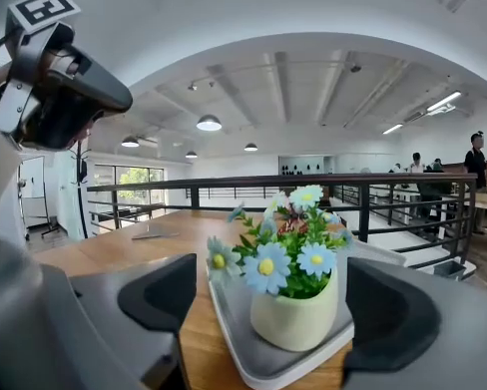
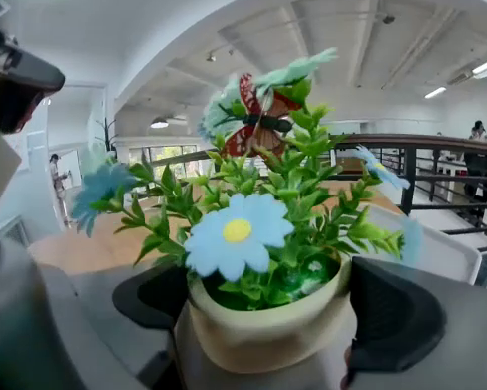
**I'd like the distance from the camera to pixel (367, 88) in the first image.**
2.88 m.

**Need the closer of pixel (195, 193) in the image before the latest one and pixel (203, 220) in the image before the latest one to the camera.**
Pixel (203, 220) in the image before the latest one.

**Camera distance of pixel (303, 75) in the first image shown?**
3.19 m.

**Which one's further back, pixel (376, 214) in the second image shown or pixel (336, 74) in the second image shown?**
Pixel (336, 74) in the second image shown.

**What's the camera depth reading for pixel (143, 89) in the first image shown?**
1.60 m.

